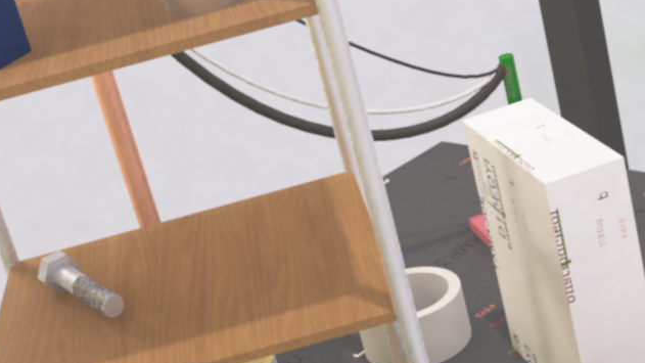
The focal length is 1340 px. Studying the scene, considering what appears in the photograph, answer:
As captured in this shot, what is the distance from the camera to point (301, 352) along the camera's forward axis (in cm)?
122.0

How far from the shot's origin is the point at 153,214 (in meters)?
1.209

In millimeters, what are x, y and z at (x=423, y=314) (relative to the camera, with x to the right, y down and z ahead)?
(85, 111, 1126)

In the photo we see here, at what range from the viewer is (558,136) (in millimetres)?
982

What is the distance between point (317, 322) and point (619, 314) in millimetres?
257

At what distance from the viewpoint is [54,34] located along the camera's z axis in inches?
32.56

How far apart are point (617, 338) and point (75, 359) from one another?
0.386m

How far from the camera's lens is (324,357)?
3.938ft

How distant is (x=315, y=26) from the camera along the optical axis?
0.989 metres

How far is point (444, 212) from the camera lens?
142.3cm

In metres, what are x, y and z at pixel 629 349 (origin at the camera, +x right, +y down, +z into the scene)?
(0.222, 0.121, 0.972)

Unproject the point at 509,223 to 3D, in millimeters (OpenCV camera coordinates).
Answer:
(143, 32, 1027)

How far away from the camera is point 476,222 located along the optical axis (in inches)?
52.91

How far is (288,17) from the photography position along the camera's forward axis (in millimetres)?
740

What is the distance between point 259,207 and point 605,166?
262mm

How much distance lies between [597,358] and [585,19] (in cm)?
171.7
